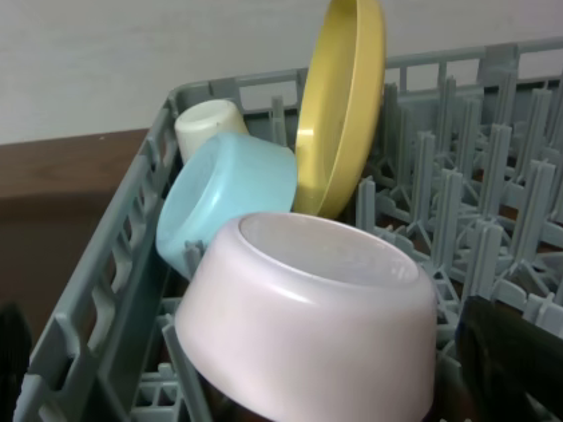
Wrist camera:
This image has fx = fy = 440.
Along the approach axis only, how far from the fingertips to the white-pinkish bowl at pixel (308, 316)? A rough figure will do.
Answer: Something like 0.05 m.
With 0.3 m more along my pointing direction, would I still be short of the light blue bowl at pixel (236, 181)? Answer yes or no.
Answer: no
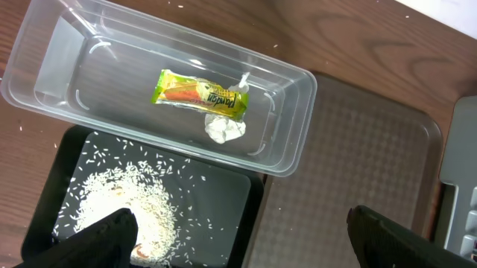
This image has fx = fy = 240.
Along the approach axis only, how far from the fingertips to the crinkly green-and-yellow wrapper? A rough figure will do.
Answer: Something like 0.26 m.
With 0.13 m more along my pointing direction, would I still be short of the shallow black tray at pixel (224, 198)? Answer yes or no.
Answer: yes
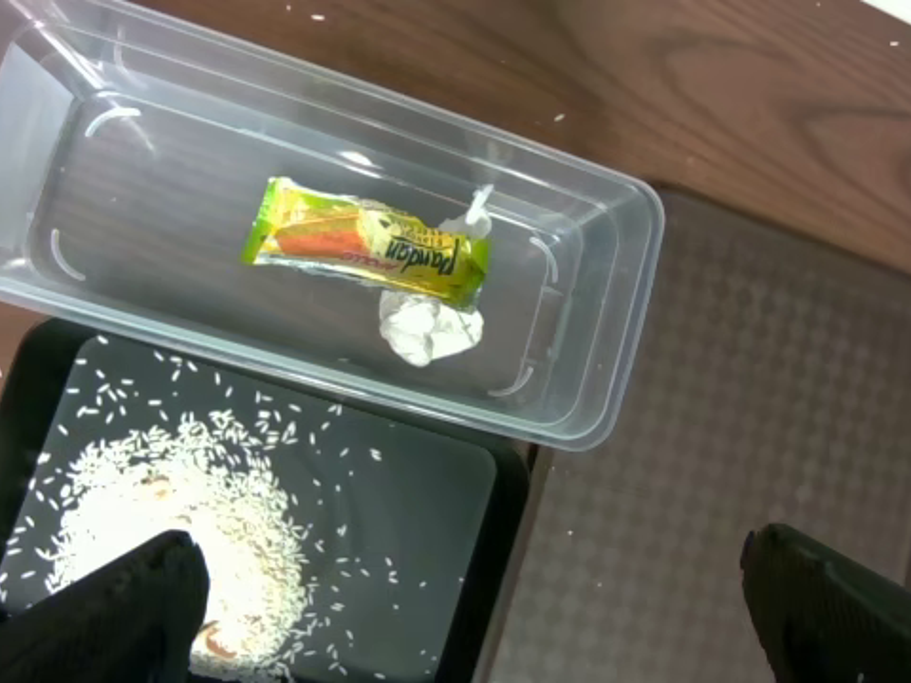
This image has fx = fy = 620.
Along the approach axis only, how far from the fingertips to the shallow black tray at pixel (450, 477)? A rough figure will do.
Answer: Something like 0.23 m.
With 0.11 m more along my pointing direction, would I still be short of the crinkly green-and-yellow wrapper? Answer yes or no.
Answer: yes
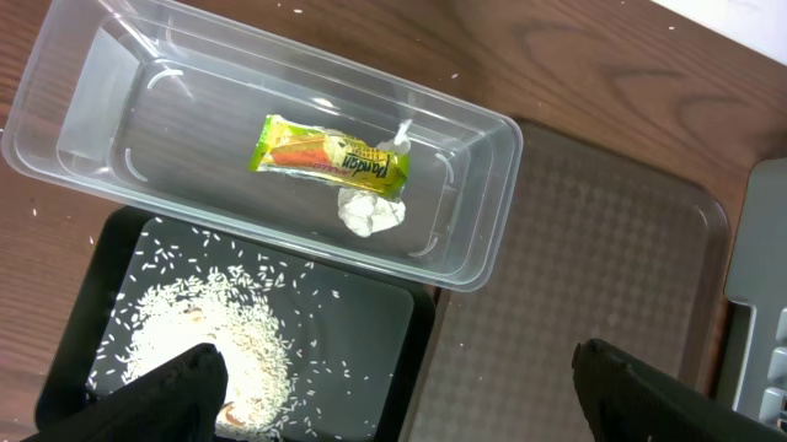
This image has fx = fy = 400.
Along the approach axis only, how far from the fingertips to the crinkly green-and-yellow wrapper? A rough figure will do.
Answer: Something like 0.26 m.
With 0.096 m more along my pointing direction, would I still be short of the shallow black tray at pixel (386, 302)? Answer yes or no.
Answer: yes
